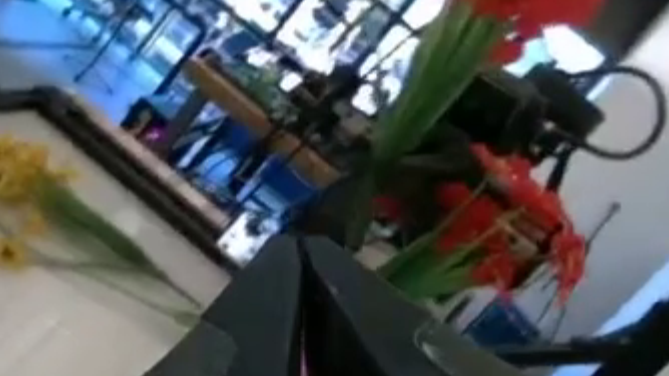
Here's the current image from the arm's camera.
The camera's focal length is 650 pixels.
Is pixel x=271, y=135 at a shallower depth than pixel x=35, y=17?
Yes
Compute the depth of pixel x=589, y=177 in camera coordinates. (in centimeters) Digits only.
451
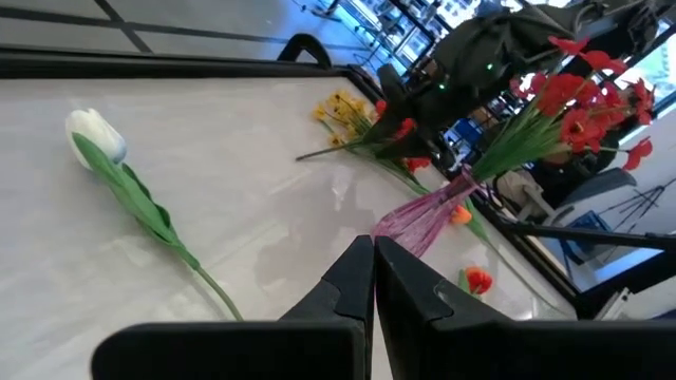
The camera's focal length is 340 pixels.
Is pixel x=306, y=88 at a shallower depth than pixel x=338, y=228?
No
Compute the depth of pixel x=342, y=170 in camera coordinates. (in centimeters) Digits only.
51
